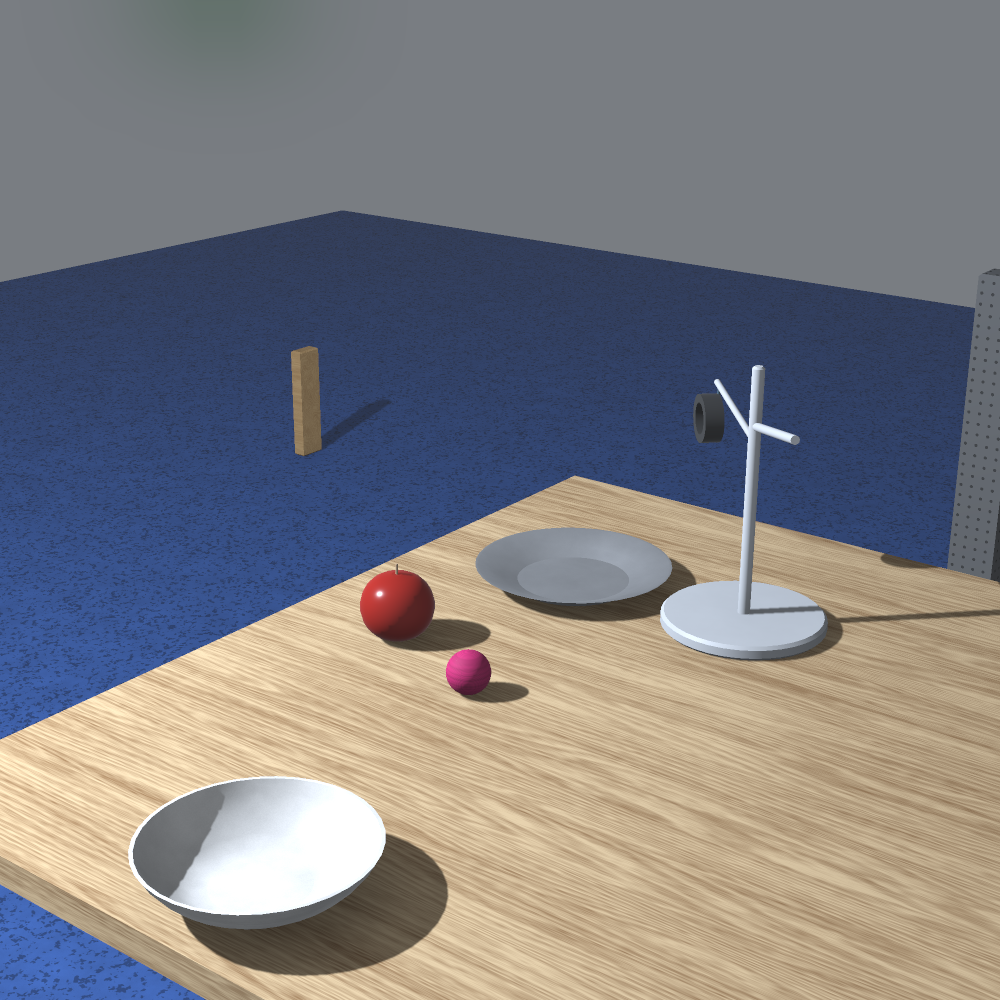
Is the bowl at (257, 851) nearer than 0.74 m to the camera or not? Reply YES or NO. NO
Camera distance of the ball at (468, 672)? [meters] 1.41 m
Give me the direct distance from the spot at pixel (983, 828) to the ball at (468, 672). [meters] 0.44 m
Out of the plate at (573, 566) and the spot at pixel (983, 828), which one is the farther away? The plate at (573, 566)
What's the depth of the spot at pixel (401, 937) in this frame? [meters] 1.10 m
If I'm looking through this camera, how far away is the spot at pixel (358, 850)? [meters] 1.16 m
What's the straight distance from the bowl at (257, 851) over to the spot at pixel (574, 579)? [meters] 0.56 m
